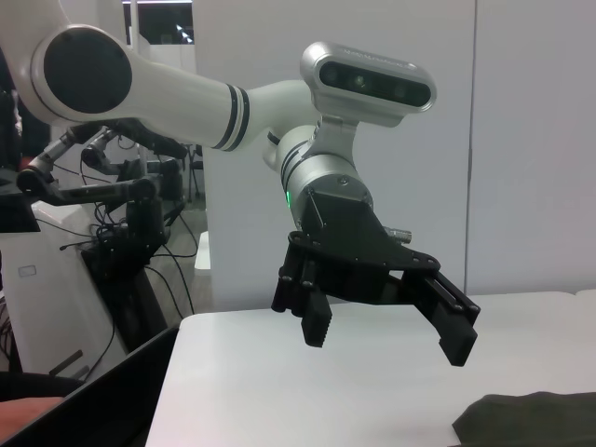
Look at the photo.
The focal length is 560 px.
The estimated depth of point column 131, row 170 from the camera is 173.7cm.
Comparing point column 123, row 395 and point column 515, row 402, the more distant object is point column 123, row 395.
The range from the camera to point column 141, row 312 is 183.8cm.
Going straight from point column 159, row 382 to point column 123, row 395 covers 7.1cm.
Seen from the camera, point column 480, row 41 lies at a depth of 79.6cm.
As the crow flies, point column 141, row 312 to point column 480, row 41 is 140.6cm.
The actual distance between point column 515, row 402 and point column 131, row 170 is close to 142.4cm.
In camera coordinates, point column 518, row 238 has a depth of 87.8cm.
